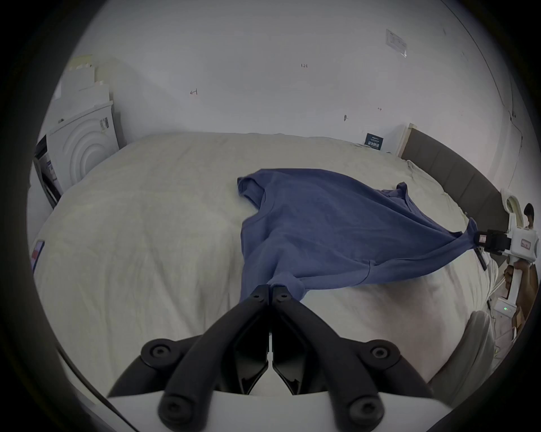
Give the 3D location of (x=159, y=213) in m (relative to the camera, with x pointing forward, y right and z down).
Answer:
(0.290, -0.240, -0.006)

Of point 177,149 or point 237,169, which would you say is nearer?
point 237,169

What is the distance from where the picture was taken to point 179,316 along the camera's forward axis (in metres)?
0.164

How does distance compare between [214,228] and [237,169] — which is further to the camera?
[237,169]

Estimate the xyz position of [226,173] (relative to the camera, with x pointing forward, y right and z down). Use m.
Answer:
(0.434, -0.127, -0.122)

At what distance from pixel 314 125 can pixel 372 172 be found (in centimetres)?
54.9

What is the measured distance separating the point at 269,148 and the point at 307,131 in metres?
0.466

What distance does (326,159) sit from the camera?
24.19 inches

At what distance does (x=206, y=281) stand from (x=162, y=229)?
0.144 m

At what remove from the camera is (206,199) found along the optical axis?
0.339m

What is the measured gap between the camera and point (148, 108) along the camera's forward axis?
69.1cm

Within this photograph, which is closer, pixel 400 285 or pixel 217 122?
pixel 400 285

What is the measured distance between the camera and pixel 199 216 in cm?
29.9

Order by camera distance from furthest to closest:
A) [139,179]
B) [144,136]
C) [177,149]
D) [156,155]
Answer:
1. [144,136]
2. [177,149]
3. [156,155]
4. [139,179]

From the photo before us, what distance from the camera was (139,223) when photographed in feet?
0.857

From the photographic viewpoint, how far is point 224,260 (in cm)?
24.0

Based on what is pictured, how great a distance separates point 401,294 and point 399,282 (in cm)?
2.6

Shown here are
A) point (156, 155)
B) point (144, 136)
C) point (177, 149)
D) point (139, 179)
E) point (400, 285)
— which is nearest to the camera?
point (400, 285)

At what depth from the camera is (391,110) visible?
79.9cm

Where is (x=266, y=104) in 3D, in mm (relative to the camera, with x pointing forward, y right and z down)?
(812, -29, -676)

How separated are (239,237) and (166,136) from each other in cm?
89.6

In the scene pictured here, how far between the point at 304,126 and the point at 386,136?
71.3cm

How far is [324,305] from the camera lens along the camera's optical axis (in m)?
0.203
